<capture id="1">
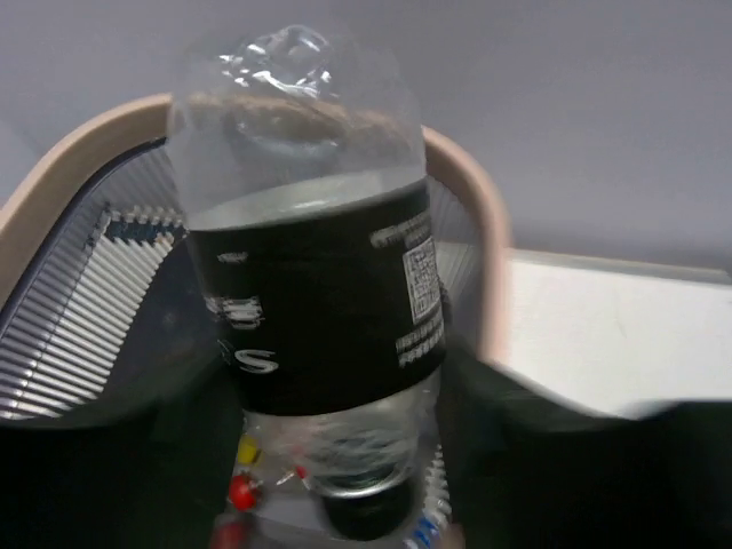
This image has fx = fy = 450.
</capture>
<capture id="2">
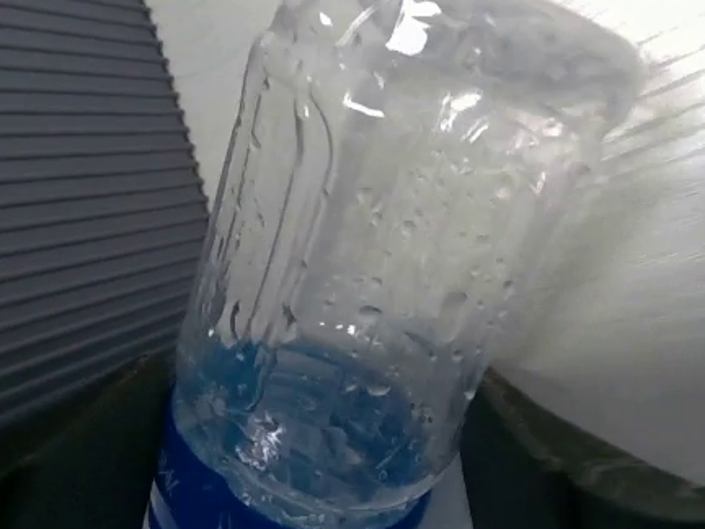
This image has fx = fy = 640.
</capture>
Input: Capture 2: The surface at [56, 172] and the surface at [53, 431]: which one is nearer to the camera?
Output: surface at [53, 431]
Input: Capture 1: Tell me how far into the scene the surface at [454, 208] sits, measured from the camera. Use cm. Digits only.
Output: 25
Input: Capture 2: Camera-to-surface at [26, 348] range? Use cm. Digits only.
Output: 14
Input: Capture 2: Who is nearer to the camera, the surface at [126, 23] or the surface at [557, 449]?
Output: surface at [557, 449]
